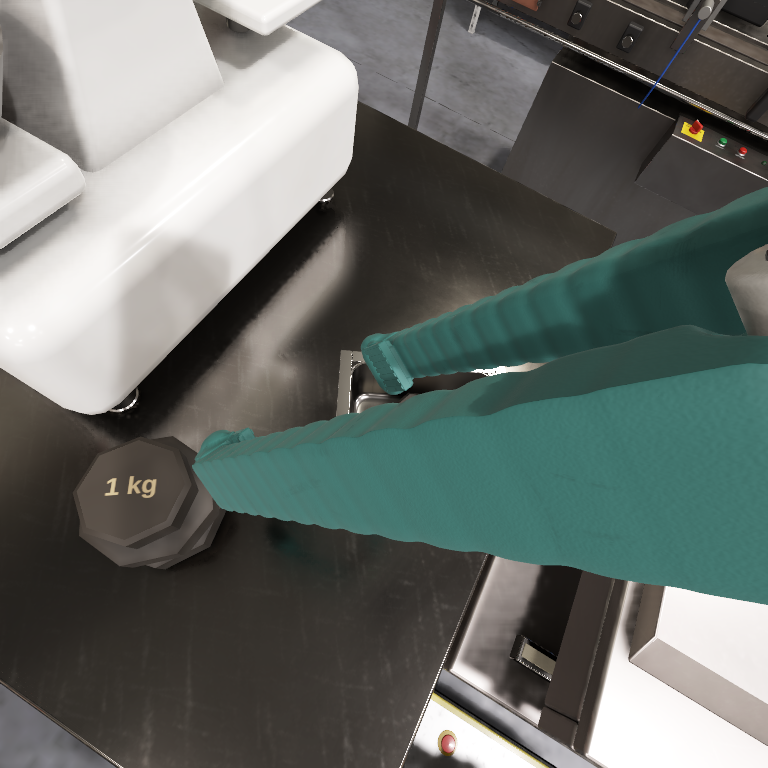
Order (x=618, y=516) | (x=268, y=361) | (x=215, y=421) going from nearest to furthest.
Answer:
(x=618, y=516) → (x=215, y=421) → (x=268, y=361)

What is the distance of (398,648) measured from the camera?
38.4cm

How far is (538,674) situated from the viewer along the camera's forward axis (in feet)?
2.006

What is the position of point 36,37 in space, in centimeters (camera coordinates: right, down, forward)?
(-22.5, -22.5, 27.5)

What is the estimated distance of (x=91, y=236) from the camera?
1.017ft

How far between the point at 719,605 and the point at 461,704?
107.4 cm

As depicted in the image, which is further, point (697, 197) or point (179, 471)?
point (697, 197)

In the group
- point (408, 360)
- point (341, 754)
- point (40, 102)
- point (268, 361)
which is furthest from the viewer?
point (268, 361)

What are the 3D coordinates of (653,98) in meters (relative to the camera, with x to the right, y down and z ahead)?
(0.966, -1.023, 1.521)

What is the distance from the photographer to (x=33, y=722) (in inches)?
43.30

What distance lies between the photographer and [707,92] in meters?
1.401

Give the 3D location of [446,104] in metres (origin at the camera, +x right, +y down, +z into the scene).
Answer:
(0.374, -1.672, 2.540)

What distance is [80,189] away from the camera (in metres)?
0.300

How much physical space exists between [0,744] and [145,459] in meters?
1.388

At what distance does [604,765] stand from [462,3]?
13.669ft

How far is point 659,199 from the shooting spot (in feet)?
5.572

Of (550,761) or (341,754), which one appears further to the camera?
(550,761)

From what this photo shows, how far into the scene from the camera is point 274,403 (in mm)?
466

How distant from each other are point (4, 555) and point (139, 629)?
0.446 feet

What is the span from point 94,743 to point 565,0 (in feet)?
6.720

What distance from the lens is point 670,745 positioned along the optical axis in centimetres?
42.9

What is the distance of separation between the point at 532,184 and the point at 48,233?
2.001 m

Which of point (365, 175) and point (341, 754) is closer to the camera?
point (341, 754)
